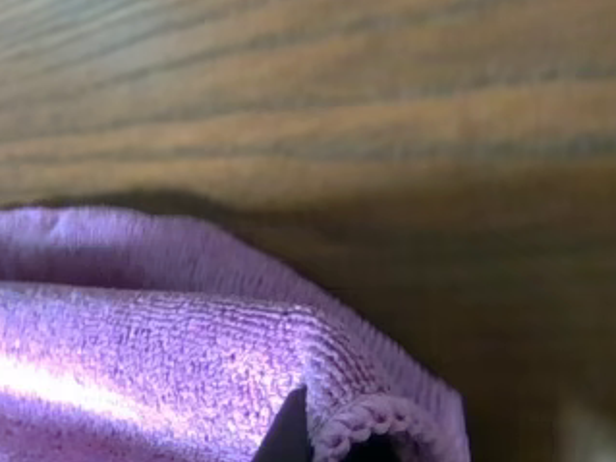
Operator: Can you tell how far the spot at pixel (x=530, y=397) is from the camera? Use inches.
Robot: 5 in.
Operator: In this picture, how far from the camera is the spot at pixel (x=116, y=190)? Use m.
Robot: 0.20 m.
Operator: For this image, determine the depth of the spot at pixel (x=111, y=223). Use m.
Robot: 0.19 m.
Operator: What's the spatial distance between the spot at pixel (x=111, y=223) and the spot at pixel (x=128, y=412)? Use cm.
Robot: 6 cm.
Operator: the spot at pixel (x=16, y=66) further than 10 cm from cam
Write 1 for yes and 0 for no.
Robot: 1
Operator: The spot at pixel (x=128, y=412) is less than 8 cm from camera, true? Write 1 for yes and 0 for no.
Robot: 0
